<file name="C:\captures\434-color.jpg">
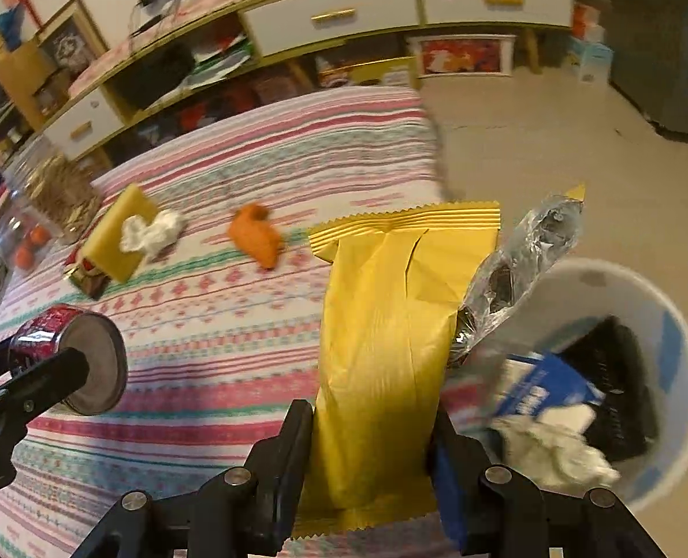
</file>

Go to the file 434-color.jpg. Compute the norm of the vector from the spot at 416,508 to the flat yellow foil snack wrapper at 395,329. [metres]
Approximately 0.057 meters.

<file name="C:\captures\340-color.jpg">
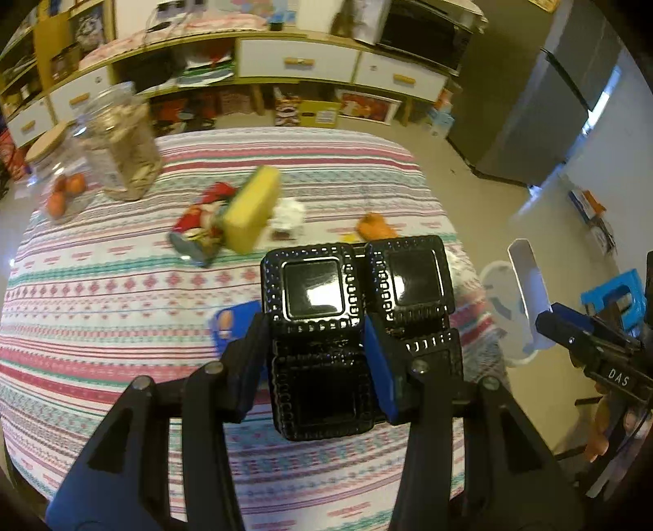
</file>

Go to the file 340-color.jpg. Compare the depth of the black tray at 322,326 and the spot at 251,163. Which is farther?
The spot at 251,163 is more distant.

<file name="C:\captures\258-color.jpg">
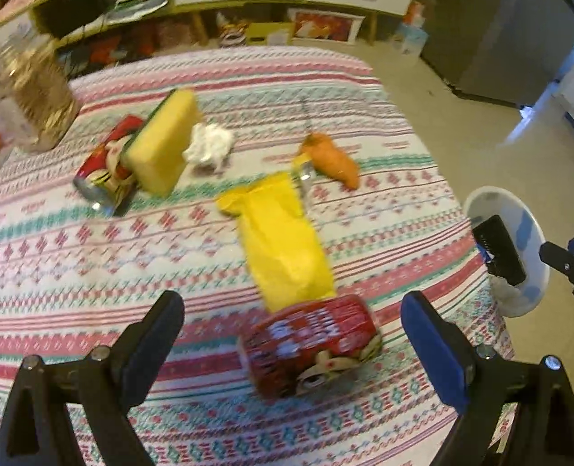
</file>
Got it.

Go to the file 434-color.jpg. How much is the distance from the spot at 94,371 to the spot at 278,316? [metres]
About 0.128 meters.

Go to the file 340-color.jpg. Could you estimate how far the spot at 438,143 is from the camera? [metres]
Its depth is about 1.151 meters.

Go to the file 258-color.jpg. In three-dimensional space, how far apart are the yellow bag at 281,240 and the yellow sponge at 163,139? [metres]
Roughly 0.122 meters in a straight line.

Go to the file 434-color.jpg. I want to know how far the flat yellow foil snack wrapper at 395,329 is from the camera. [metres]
Approximately 0.101 meters.

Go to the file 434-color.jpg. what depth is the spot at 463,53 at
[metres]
The camera is 0.916 meters from the spot at 463,53.

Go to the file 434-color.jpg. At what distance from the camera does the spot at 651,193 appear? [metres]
Maybe 0.581 meters.

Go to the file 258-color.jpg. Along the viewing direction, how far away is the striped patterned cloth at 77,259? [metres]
The depth is 0.193 meters.

